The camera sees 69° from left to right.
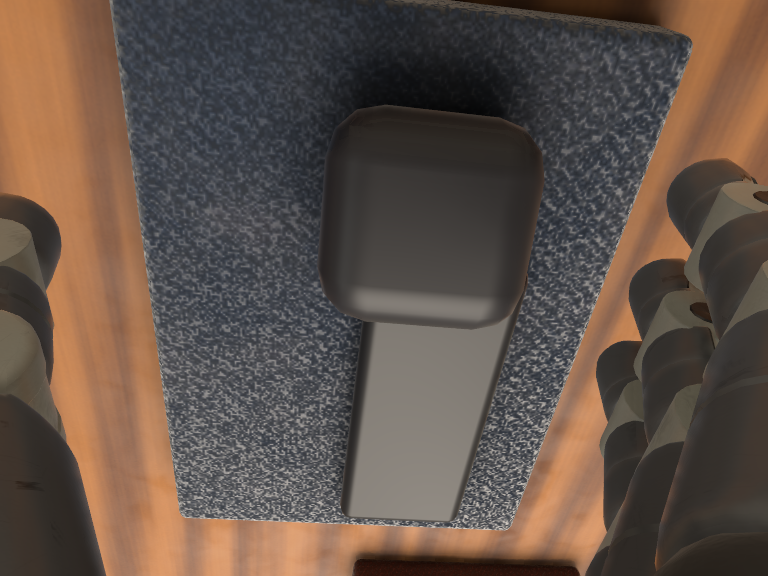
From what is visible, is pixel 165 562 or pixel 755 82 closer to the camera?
pixel 755 82

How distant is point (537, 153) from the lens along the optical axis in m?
0.215

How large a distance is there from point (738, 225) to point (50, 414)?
138 mm

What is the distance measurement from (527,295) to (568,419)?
0.476ft

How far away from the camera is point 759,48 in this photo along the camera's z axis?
26.6 centimetres

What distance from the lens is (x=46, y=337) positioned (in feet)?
0.373

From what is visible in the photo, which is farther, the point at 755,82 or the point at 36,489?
the point at 755,82

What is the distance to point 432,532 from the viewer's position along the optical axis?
1.525ft

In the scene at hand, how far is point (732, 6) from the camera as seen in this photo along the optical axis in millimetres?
256

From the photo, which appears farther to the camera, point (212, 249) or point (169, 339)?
point (169, 339)

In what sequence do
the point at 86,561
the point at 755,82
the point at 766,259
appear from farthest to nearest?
the point at 755,82 → the point at 766,259 → the point at 86,561

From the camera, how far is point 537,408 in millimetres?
343

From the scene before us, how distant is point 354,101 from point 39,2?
0.479 ft

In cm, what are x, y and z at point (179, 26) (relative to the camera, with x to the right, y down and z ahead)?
(-8.1, -10.4, 22.2)

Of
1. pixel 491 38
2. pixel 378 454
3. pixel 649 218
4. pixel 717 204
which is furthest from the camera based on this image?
pixel 378 454

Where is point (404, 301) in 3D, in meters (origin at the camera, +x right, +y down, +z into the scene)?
(0.008, 0.005, 0.223)

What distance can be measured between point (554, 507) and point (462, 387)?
0.695 ft

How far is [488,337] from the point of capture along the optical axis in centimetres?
28.9

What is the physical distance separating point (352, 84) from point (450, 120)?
51 mm

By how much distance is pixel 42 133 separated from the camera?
10.90 inches

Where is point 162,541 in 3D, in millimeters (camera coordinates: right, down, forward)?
(-182, 208, 460)

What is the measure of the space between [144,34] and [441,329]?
18.5cm

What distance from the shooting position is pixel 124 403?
376mm
